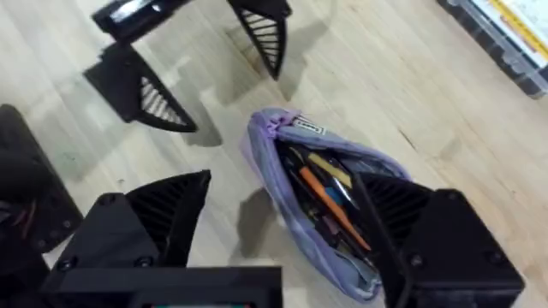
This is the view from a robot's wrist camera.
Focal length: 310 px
farther one between the spot at (522, 189) and the spot at (74, 158): The spot at (74, 158).
the spot at (394, 21) observed depth: 38.7 centimeters.
camera depth of the spot at (508, 120): 35.8 centimeters.
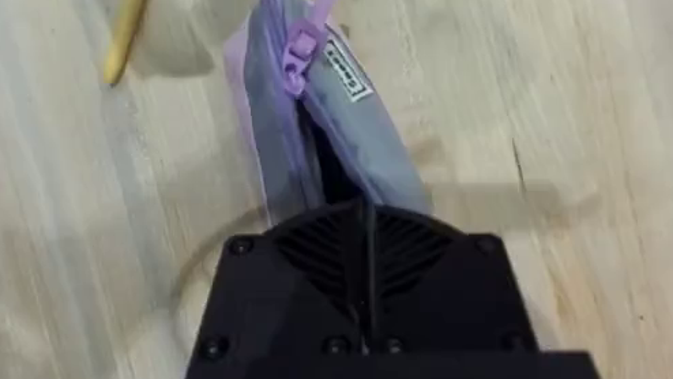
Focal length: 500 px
the spot at (211, 3) observed depth: 31.7 centimeters.
camera depth of the spot at (567, 72): 30.8 centimeters.
